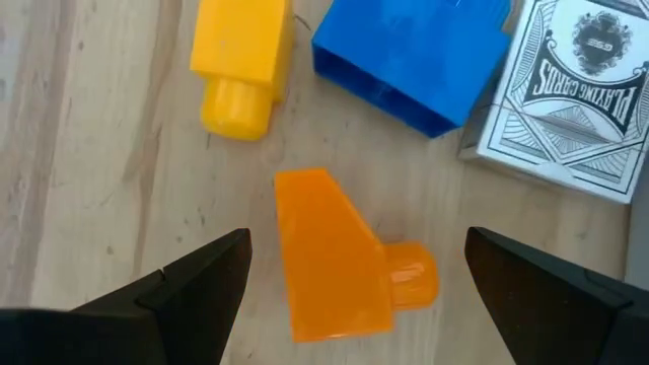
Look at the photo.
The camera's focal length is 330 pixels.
Say whether the blue brick at (412, 51) appears up or down from the orange brick at (330, 252) in the image.
Answer: Up.
Is the yellow brick at (243, 61) at most 3.8 cm off-axis relative to the gripper? (yes/no)
Answer: No.
Quick one: in the image, is the printed white packet right of the orange brick at (330, 252) or left of it?
Answer: Right.
Starting from the printed white packet, which way in the image do you go to reach the orange brick at (330, 252): up or down?
Answer: Down.
The yellow brick at (243, 61) is where the blue brick at (412, 51) has to end up. Which way does it move, left or right?
Answer: Left.
